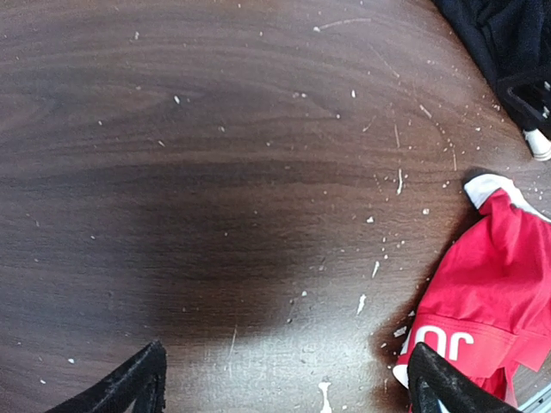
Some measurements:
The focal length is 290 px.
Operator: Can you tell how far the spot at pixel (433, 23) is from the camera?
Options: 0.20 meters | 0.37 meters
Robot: 0.20 meters
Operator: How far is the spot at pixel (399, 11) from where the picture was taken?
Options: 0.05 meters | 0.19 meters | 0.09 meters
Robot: 0.19 meters
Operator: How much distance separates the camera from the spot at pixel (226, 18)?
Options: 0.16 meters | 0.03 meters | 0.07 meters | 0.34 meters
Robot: 0.16 meters
